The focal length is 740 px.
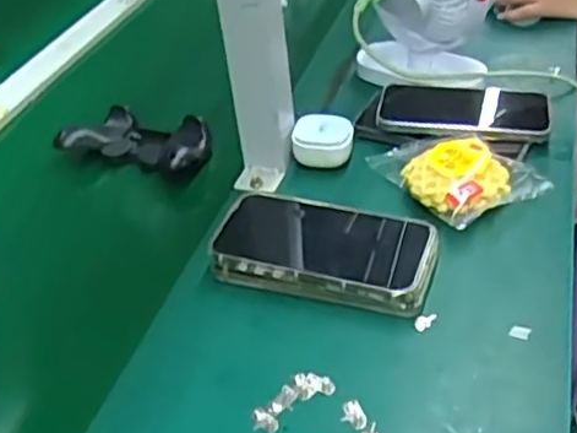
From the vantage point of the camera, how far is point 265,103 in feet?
2.14

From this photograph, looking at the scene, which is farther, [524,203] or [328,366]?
[524,203]

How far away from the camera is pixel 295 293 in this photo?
55.0cm

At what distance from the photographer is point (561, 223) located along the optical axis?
1.980 ft

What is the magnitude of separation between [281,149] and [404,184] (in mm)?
120

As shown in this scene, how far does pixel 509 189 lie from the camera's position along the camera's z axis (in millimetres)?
610

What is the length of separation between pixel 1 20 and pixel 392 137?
142.7cm

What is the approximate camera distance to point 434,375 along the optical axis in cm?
48.1

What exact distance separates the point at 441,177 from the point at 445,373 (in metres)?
0.18

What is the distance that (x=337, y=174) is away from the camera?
0.68 meters

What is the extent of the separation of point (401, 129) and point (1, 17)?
1.44 m

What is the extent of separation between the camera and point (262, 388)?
49.0 centimetres

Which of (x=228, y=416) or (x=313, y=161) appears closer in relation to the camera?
(x=228, y=416)

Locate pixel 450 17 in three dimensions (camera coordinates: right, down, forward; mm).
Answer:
(160, -196, 724)

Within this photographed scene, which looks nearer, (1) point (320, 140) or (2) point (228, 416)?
(2) point (228, 416)

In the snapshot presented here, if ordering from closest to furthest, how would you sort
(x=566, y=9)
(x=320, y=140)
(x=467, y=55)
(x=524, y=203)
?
(x=524, y=203), (x=320, y=140), (x=467, y=55), (x=566, y=9)

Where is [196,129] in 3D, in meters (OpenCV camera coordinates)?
(-0.092, -0.088, 0.746)

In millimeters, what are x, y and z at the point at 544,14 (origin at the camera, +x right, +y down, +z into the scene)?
(311, -245, 883)

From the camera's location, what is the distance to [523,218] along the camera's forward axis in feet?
1.95

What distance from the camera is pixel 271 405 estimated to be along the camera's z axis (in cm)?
47.3

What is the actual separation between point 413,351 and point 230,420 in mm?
132

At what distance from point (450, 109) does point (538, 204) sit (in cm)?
18.5

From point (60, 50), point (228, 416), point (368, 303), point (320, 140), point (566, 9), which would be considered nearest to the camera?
point (228, 416)
